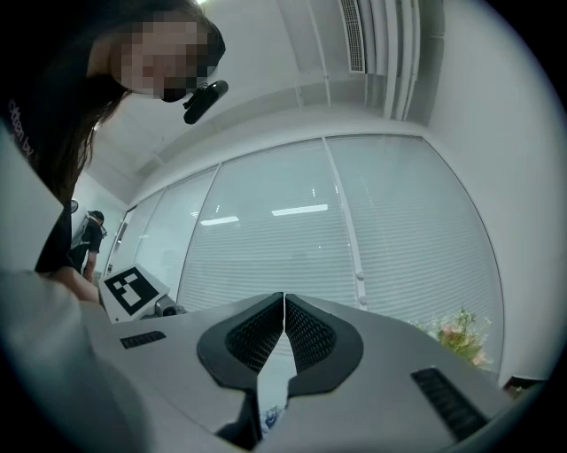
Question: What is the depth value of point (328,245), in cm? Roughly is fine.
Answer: 63 cm.

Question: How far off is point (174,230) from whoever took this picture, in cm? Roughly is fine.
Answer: 101 cm.

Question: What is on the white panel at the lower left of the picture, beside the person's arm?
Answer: A black-and-white square marker

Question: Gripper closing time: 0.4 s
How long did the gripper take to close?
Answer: 0.4 s

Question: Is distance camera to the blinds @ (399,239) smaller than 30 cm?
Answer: No.

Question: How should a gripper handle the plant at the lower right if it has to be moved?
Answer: Hold it gently low down, by its stems or base, so the delicate petals aren't crushed.

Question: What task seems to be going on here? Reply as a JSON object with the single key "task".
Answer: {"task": "a person working with a gripper indoors"}

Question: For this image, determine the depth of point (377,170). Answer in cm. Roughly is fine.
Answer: 76 cm.

